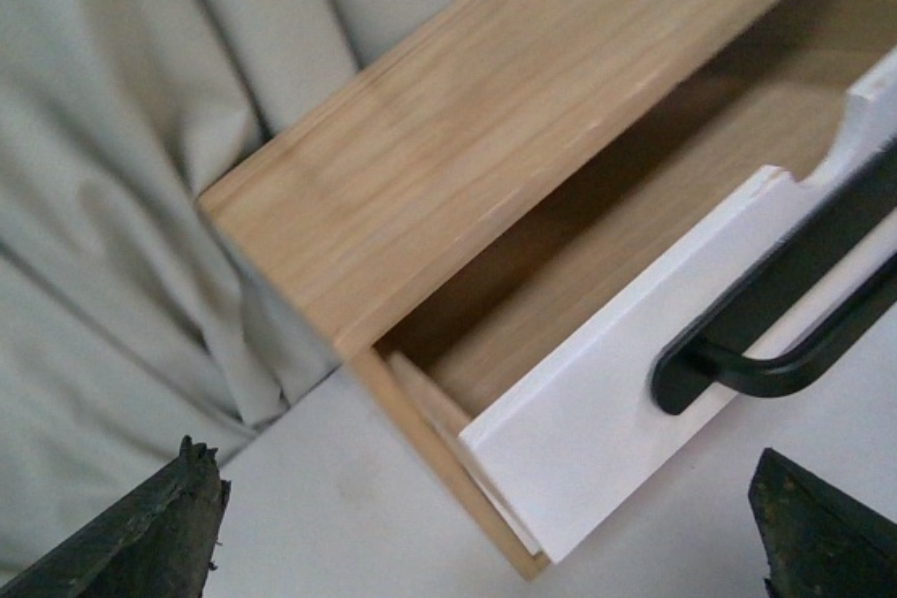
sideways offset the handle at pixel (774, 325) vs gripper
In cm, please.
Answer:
right 12.4 centimetres
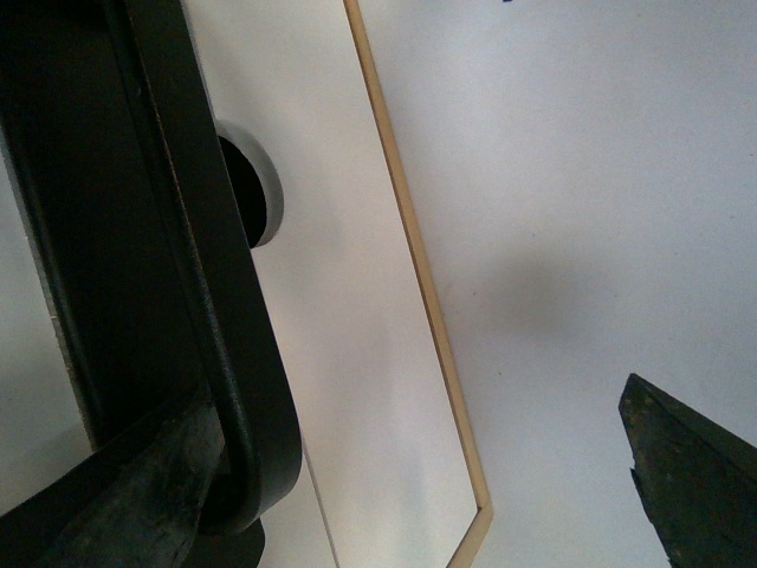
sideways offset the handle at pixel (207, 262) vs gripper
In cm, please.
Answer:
left 4.2 centimetres
